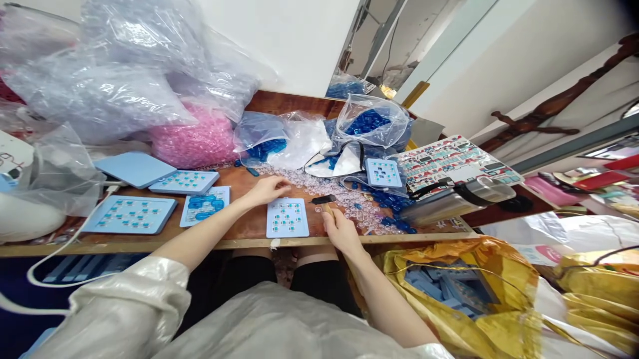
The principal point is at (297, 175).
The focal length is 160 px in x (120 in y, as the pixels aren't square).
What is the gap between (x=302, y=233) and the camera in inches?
14.50

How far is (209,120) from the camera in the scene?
0.426m

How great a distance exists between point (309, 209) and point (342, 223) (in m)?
0.130

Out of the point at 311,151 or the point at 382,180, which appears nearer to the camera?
the point at 382,180

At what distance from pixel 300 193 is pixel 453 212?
1.229 ft

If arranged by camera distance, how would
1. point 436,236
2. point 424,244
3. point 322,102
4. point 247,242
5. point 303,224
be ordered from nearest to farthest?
point 247,242, point 303,224, point 436,236, point 424,244, point 322,102

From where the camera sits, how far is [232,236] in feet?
1.164

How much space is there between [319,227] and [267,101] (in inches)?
26.99

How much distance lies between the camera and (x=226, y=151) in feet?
1.563

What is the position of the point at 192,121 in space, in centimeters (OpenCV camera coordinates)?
(-25.3, -17.1, 38.0)

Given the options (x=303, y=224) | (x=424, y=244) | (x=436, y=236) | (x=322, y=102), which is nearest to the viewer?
(x=303, y=224)

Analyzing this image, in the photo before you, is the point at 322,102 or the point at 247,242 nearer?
the point at 247,242

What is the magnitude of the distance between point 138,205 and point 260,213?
0.886 feet

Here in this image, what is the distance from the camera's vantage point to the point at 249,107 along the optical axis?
686 mm

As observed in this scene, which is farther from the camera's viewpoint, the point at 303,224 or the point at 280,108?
the point at 280,108

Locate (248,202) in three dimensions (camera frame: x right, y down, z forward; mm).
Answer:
(-101, 75, 325)

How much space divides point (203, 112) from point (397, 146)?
0.662 meters

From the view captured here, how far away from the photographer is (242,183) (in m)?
0.484

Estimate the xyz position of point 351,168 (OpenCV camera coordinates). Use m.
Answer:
(0.182, -0.030, 0.535)

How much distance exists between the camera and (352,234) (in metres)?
0.307

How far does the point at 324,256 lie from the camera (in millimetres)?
450

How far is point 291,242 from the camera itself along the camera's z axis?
1.173 ft

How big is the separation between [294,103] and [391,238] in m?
0.749
